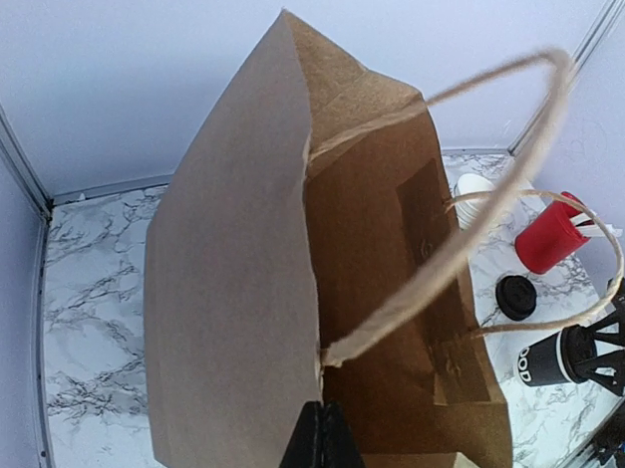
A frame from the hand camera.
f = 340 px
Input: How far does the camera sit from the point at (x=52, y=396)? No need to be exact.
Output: 0.34 metres.
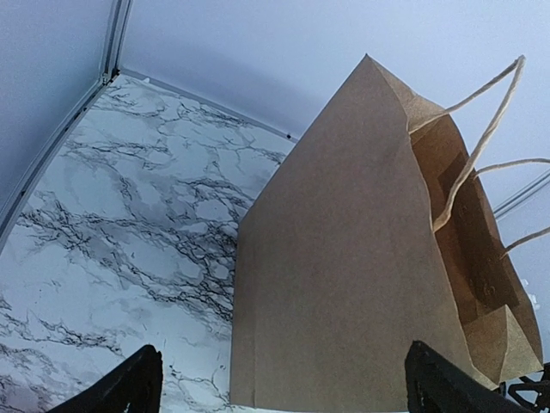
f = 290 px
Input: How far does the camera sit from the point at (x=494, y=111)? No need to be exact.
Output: 0.54 metres.
